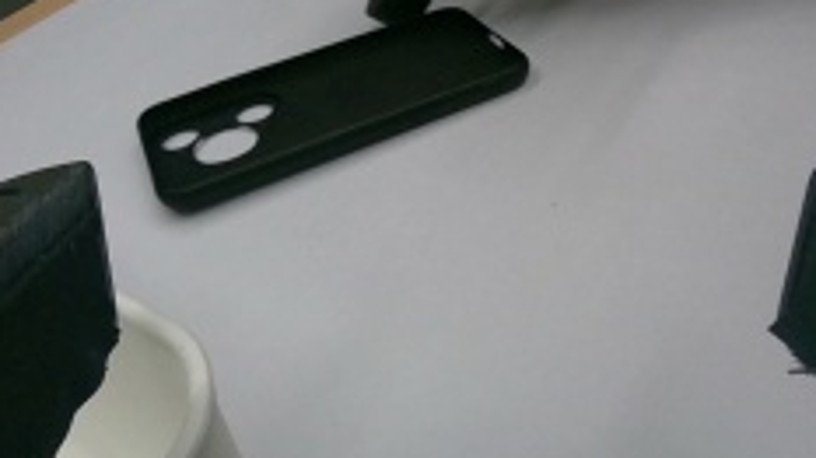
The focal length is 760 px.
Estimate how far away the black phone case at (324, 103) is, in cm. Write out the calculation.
Real span ≈ 16.9 cm
Opposite edges: (150, 166), (503, 39)
Apparent span = sqrt((503 - 150)^2 + (166 - 39)^2) = 375 px
Distance from the camera = focal length * real span / apparent span = 760 * 16.9 / 375 = 34.3 cm
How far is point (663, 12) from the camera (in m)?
0.354
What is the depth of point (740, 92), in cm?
29.5
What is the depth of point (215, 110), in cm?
35.8
